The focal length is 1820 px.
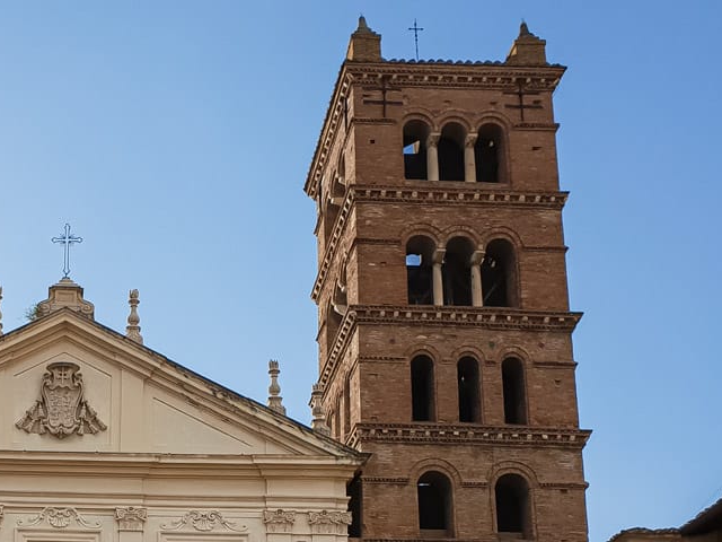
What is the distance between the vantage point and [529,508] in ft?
119

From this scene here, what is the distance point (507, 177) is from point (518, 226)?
4.09 ft

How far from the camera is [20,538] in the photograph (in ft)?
103

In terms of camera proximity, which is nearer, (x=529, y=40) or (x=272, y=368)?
(x=272, y=368)

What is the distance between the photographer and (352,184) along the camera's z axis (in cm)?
3897

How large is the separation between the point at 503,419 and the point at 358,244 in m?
4.83

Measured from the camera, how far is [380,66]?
40.4 metres

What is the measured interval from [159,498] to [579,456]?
943 centimetres

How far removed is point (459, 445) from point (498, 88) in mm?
8644

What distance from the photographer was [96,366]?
32.6 meters

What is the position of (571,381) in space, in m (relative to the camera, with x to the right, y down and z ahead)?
(4.37, 2.29, 37.83)

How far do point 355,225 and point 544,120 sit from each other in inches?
204

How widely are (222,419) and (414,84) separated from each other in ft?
36.7

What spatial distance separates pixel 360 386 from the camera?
122ft

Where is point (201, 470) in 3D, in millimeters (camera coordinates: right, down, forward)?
(-2833, 3534, 32206)

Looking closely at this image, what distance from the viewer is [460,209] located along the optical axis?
39.4 m

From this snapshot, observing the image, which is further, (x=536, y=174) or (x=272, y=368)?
(x=536, y=174)

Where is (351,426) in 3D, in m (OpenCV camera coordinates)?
(-0.20, 3.21, 37.63)

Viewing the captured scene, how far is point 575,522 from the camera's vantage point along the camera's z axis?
1427 inches

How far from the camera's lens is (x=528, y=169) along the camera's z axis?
3991 cm
